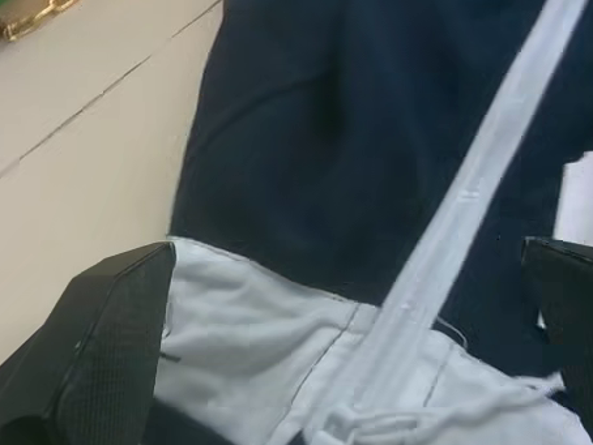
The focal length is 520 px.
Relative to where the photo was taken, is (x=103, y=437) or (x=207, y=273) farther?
(x=207, y=273)

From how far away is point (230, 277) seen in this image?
148 millimetres

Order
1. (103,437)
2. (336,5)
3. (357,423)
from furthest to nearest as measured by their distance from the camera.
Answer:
(336,5) > (357,423) > (103,437)

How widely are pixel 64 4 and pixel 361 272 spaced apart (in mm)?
258

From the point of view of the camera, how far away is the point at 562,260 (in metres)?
0.088

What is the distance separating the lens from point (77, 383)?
61 mm

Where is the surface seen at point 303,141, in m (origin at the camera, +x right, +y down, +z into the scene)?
(0.002, -0.026, 0.166)

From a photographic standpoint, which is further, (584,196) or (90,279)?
(584,196)

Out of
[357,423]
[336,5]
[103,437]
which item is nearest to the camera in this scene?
[103,437]

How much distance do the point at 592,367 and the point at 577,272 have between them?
0.015m

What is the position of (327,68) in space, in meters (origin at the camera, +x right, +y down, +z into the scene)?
(0.010, -0.053, 0.177)

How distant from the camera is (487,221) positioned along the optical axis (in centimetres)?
15.9

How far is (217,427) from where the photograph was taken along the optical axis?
0.136 metres

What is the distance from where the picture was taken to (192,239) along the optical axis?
5.95 inches

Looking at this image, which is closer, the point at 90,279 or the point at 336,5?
the point at 90,279

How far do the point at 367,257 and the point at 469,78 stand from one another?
83 millimetres

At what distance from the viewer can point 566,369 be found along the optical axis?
8.7 cm

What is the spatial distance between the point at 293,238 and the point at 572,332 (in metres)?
0.085

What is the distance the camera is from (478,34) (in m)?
0.197

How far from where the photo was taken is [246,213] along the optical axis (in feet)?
0.500

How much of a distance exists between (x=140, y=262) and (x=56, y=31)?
267mm

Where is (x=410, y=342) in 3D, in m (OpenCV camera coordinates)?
(0.031, 0.033, 0.139)

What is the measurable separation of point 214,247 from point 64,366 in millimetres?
91
